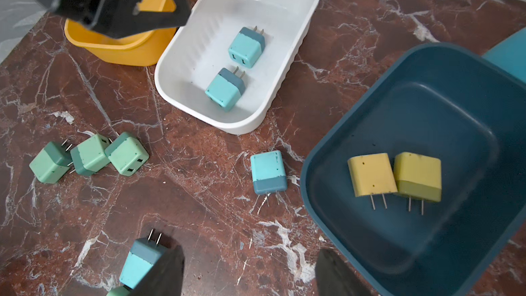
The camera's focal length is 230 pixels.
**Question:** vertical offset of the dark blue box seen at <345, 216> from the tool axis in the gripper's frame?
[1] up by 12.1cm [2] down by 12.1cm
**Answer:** [2] down by 12.1cm

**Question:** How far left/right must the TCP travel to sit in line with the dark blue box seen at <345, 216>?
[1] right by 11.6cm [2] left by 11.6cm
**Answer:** [1] right by 11.6cm

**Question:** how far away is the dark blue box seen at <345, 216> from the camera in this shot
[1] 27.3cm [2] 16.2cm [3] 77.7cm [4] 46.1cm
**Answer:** [1] 27.3cm

